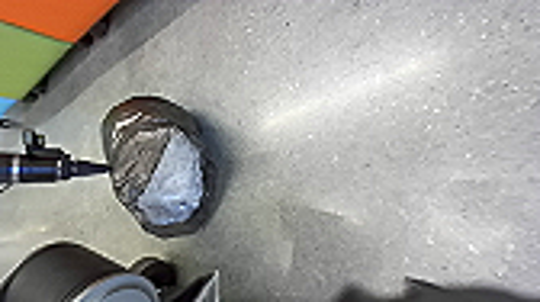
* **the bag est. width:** 8.0 inches
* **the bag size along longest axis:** 13.4 inches
